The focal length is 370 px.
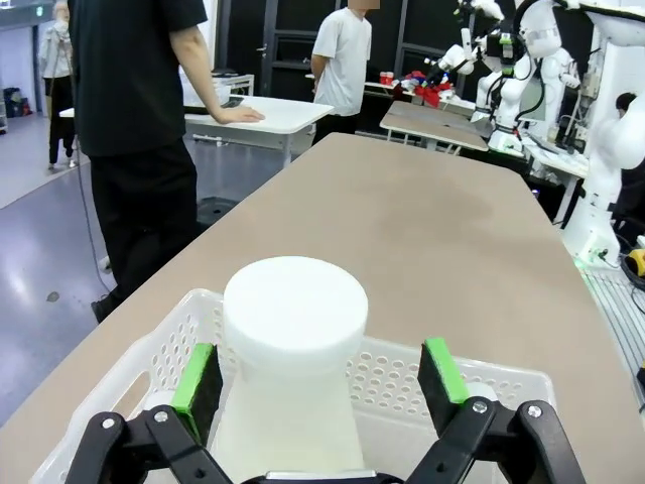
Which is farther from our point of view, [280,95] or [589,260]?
[280,95]

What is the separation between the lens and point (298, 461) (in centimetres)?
12.4

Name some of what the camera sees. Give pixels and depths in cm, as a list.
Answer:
- cap [294,313]: 11.8 cm

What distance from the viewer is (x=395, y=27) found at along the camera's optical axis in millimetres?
4034

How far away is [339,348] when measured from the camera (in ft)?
0.358

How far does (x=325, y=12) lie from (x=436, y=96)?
2.042 metres

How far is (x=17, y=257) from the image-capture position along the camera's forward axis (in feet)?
5.578

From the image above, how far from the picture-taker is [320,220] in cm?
56.5

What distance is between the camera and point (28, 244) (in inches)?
71.95

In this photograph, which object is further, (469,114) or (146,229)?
(469,114)

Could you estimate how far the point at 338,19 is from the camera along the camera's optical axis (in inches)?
70.03

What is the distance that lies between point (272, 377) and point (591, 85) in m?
5.373

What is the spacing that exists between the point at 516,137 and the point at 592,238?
46.69 inches

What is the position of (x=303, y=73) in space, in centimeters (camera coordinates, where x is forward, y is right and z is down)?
(464.4, -24.1, -243.7)

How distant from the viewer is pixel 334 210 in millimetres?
604

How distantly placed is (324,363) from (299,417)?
29 millimetres

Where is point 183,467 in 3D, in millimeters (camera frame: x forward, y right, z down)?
(76, -35, 55)

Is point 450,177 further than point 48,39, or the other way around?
point 48,39
